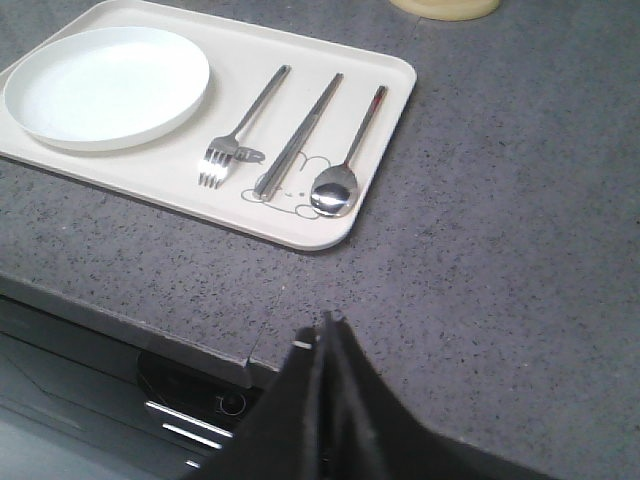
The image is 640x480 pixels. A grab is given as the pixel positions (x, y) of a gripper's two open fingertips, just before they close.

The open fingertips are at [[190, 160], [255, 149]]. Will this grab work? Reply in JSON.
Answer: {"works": true}

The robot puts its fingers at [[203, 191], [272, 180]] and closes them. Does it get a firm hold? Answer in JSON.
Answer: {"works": false, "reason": "misses"}

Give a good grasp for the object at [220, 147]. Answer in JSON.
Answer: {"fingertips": [[231, 122], [259, 131]]}

